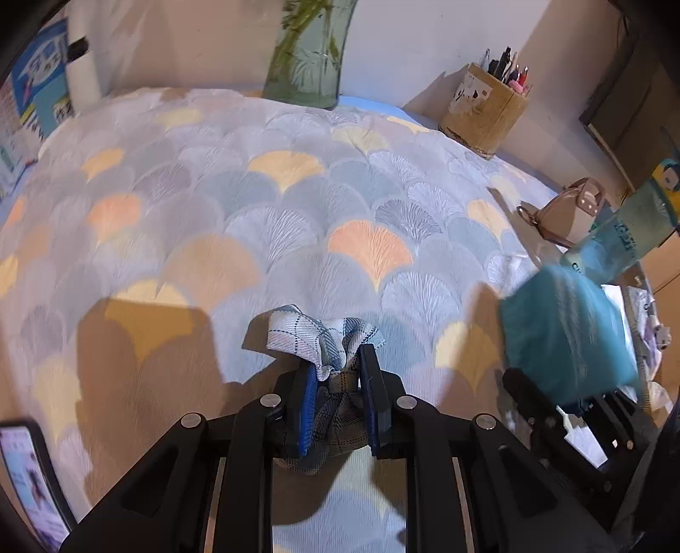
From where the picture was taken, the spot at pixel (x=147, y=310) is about 4.5 inches away.
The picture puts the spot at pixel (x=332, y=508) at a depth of 3.6 inches.
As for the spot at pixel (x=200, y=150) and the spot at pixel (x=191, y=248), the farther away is the spot at pixel (x=200, y=150).
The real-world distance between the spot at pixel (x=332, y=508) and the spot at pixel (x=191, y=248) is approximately 6.4 inches.
